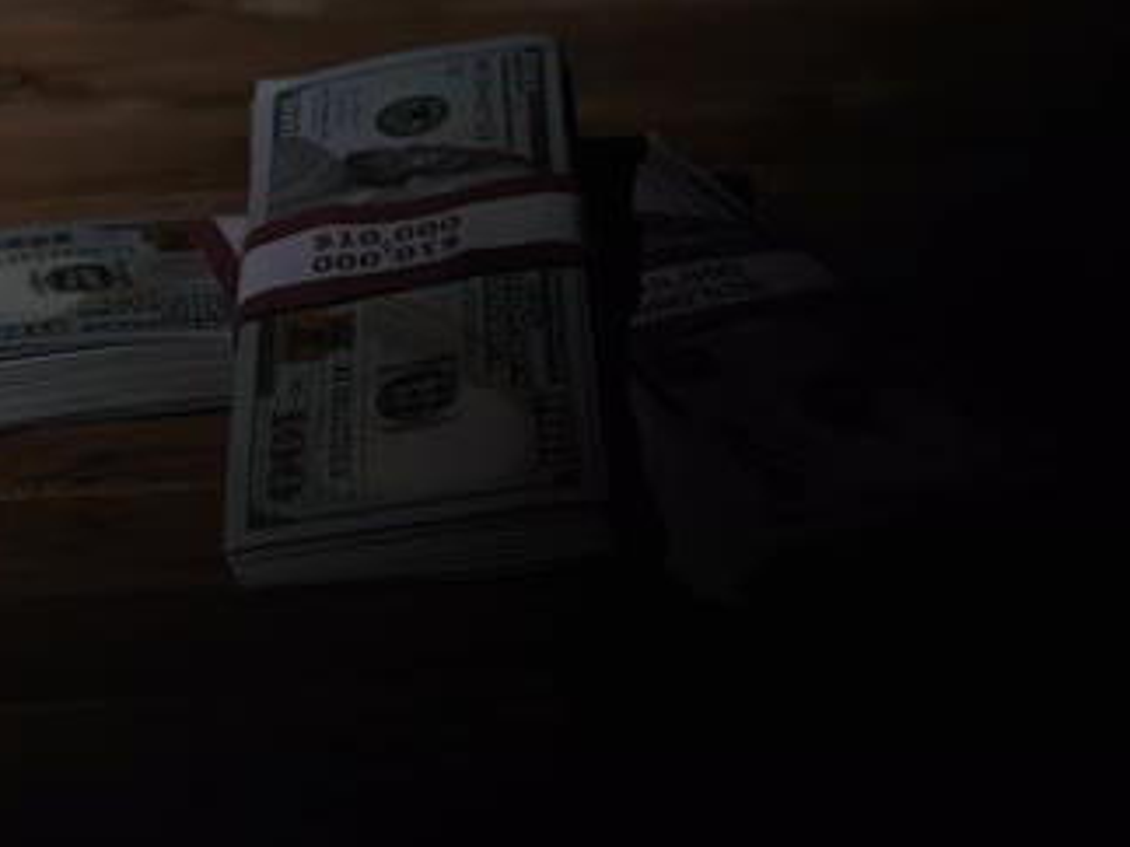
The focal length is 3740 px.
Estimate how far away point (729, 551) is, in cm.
65.8
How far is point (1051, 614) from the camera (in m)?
0.652
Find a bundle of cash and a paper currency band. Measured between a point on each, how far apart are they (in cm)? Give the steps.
Bundle of cash: at (414, 323), depth ≈ 70.8 cm
Paper currency band: at (407, 243), depth ≈ 73.4 cm
Gap across the image ≈ 1.6 cm
Depth gap = 73.4 - 70.8 = 2.6 cm
Total distance = sqrt(gap across the image^2 + depth gap^2) = sqrt(1.6^2 + 2.6^2) = 3.1 cm
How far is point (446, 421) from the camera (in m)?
0.677
